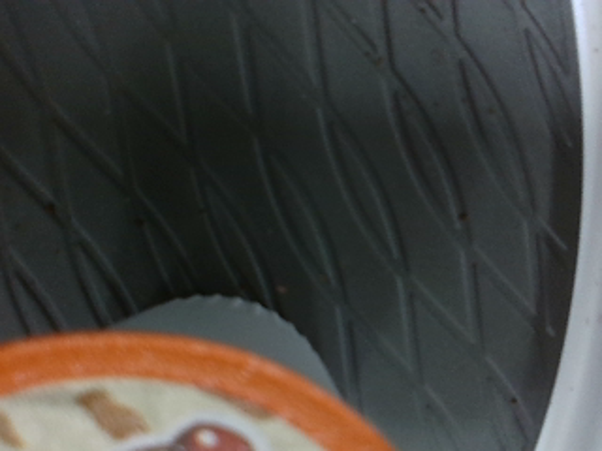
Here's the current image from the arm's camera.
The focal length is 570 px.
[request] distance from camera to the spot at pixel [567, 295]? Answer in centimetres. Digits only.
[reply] 8.5
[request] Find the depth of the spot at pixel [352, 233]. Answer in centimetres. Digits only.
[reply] 8.3
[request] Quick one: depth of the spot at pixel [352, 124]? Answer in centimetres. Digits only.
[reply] 8.2
